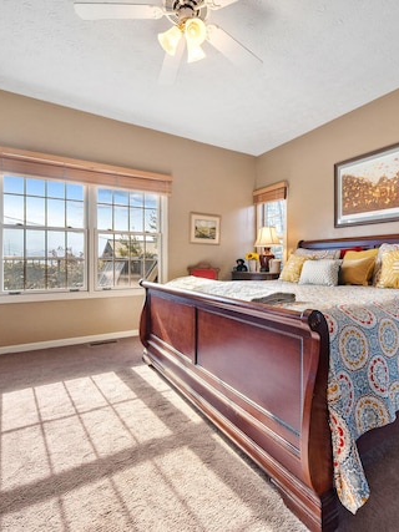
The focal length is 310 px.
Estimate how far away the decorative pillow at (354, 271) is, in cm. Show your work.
Edges: (339, 270), (374, 270)
True size ≈ 32.8 cm
Size in pixels = 374 - 339 = 35 px
Depth = focal length · true size / size in pixels = 310 · 32.8 / 35 = 290.5 cm
